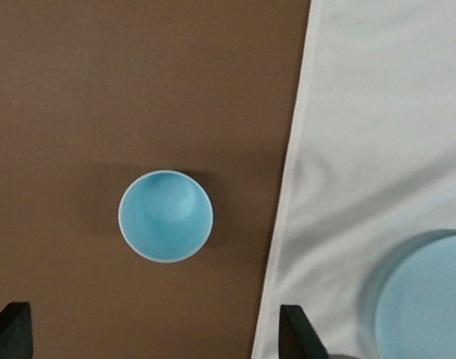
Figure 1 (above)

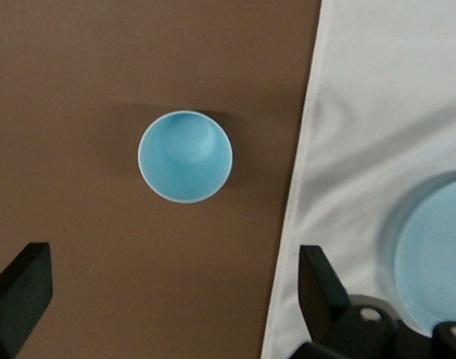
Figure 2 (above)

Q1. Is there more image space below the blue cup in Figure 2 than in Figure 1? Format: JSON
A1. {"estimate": "yes"}

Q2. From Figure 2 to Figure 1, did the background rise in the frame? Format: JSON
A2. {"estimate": "no"}

